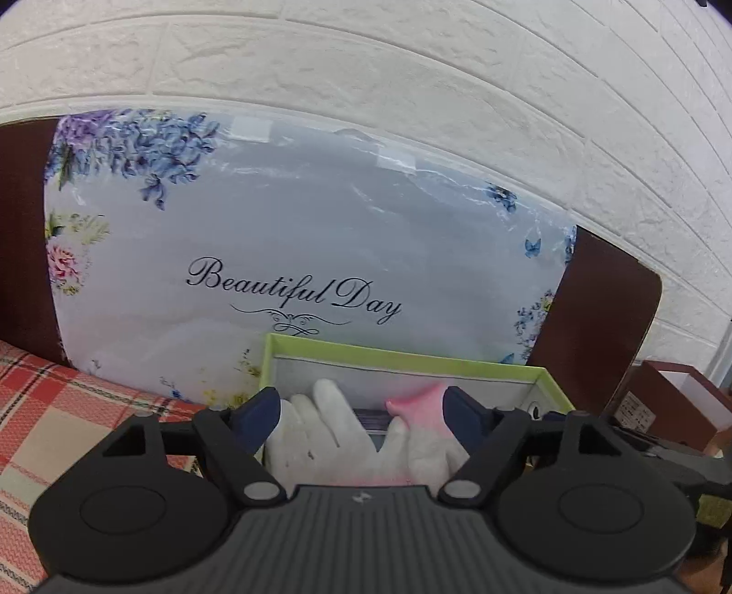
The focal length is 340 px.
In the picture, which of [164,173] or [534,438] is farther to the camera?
[164,173]

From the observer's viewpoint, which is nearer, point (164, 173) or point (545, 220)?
point (164, 173)

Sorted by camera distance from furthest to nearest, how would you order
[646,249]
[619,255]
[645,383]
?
[645,383] > [646,249] > [619,255]

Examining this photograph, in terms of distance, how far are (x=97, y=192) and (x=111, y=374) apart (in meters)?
0.183

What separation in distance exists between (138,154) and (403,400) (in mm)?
305

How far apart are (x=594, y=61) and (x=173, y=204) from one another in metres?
0.414

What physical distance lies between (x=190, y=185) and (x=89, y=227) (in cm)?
10.2

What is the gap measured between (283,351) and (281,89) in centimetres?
20.7

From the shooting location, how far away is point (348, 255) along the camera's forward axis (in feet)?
0.826

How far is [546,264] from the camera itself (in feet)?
0.909

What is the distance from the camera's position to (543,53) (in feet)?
0.690

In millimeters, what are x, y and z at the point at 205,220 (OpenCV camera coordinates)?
(-114, -65, 225)

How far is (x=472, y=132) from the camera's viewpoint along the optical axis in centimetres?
24.3

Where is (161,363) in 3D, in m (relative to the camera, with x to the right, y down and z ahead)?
(-0.186, 0.051, 0.274)

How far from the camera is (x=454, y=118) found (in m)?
0.237

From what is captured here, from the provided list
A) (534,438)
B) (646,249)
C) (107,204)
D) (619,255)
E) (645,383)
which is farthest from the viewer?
(645,383)

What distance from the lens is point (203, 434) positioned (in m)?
0.079

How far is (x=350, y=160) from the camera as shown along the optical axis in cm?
22.3

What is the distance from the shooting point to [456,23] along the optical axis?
19.8cm

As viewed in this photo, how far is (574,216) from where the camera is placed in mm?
285

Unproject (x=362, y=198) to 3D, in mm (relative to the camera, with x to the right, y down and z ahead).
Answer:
(0, -80, 235)

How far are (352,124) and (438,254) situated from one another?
12.2cm
